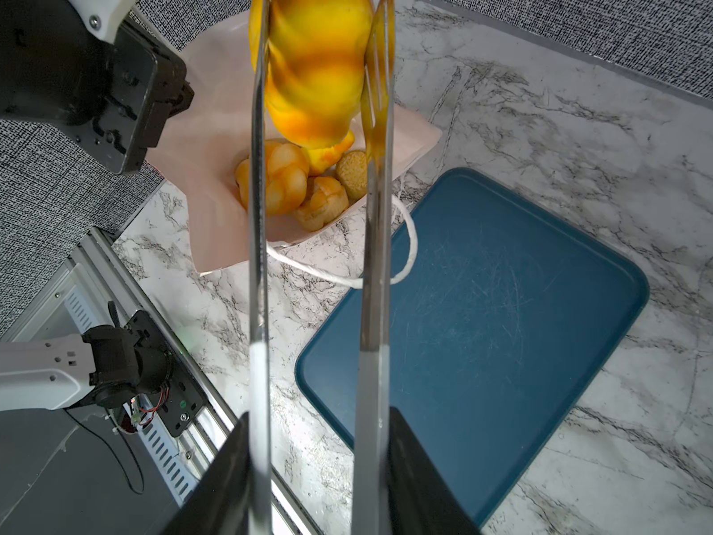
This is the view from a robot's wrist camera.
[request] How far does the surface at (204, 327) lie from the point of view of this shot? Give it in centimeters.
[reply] Around 46.2 cm.
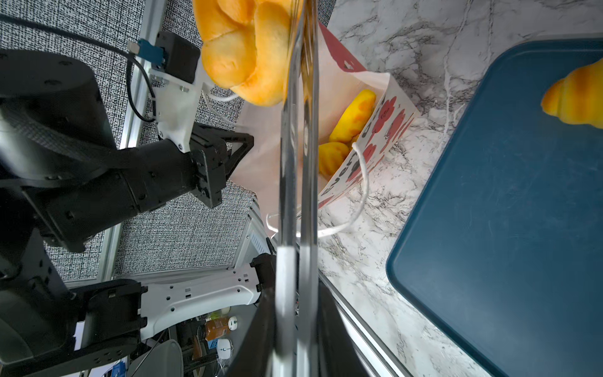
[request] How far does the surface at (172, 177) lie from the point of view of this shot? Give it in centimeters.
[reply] Around 19.9 cm.
